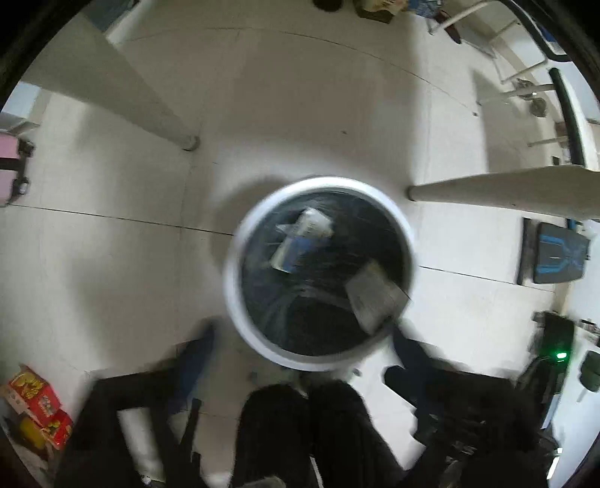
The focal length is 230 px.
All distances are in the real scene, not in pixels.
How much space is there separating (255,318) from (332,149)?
40.7 cm

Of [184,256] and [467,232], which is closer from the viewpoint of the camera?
[184,256]

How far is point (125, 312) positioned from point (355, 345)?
0.590 metres

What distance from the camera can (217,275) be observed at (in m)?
0.506

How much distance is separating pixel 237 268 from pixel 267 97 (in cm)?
43.1

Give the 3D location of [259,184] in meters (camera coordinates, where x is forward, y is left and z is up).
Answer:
(0.485, 0.090, 0.155)

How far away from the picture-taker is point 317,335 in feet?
1.159

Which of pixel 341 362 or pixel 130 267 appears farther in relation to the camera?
pixel 130 267

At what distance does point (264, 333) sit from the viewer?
0.291 metres

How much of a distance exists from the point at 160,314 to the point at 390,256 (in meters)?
0.550

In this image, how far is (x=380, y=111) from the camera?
0.488 meters

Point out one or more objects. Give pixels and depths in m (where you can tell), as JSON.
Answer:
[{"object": "white round trash bin", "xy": [231, 270], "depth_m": 0.250}, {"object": "box", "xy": [375, 297]}, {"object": "white-blue packet", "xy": [300, 237], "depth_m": 0.430}]

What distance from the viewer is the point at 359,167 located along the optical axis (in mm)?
510

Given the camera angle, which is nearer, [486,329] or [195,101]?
[195,101]

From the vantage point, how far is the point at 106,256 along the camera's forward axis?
17.64 inches

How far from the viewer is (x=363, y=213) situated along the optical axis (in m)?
0.313

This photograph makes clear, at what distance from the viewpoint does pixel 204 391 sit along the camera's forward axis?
56.6cm

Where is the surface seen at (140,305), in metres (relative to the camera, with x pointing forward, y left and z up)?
(0.488, 0.425, -0.134)
